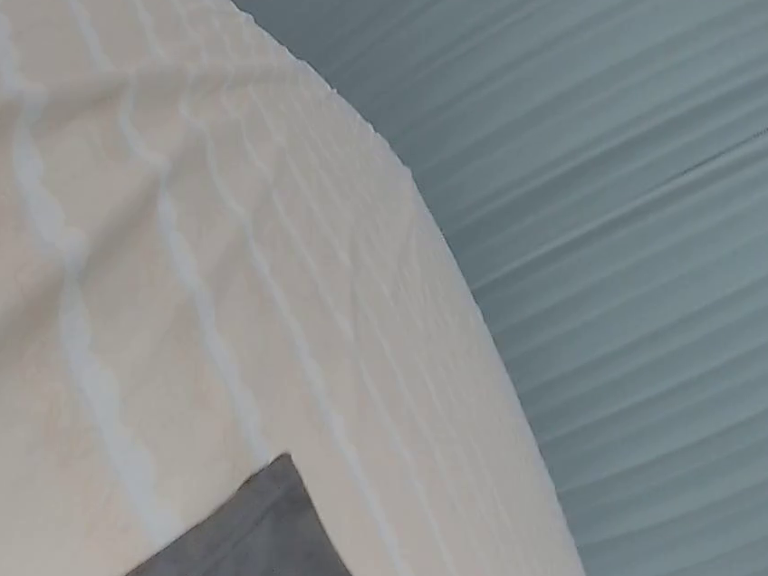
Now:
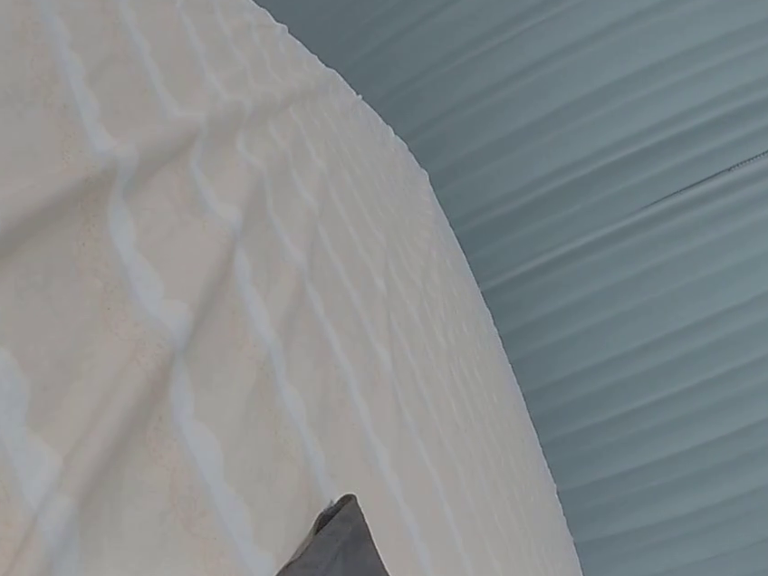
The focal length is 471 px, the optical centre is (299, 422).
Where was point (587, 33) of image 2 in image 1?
[569, 29]
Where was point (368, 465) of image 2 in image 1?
[317, 429]
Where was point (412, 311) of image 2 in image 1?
[384, 289]
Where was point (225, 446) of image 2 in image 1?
[124, 385]
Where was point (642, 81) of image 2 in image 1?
[626, 73]
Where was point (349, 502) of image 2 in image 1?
[282, 460]
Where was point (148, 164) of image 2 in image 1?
[66, 108]
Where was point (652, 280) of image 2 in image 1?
[645, 273]
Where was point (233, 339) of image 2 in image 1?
[148, 279]
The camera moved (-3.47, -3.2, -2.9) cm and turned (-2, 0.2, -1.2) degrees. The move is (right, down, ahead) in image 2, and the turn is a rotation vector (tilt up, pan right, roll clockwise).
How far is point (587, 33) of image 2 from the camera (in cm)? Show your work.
Match in image 1: (569, 29)
Lens distortion: too large to triangulate
Estimated depth ≈ 109.9 cm
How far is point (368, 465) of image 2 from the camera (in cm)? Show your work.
Match in image 1: (317, 429)
Lens distortion: small
Corrected for the turn = (317, 429) rotated by (2, -0.2, 1.2) degrees = (315, 413)
Disparity in x = 315 − 368 = -53 px
Pixels from centre = 315 − 299 = 16 px
Depth = (focal length × move right − pixels from centre × move ahead) / disparity = (471 × (-3.47) − 16 × (-2.9)) / (-53) = (-1634.37 − (-46.4)) / (-53) = -1587.97 / (-53) = 30.0 cm
